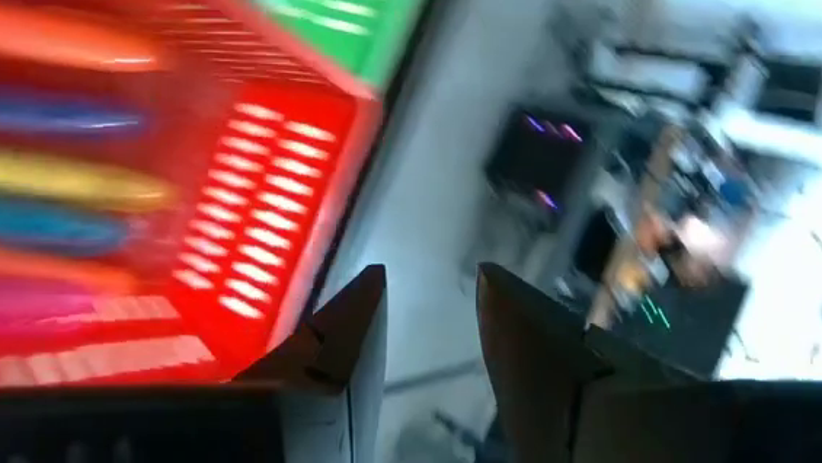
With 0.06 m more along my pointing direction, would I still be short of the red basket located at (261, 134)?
Yes.
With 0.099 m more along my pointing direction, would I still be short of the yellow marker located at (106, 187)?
No.
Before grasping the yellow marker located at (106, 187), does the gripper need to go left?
Yes.
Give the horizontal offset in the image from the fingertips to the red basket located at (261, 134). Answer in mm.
Roughly 61 mm left for the red basket located at (261, 134).
